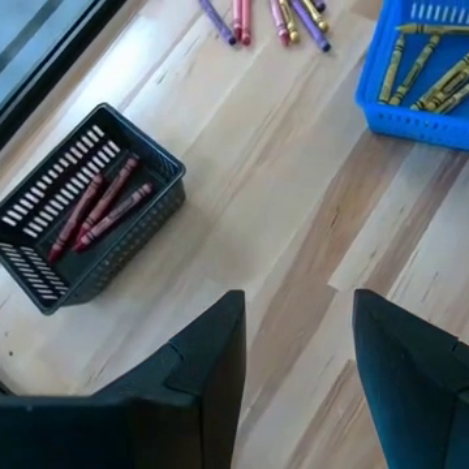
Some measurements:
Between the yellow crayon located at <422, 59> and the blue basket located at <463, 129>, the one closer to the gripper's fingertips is the blue basket.
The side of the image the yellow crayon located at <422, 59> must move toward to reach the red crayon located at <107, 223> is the left.
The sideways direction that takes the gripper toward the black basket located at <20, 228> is left.
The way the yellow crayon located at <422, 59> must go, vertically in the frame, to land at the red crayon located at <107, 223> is down.
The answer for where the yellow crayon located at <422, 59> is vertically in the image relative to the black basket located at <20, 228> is up.
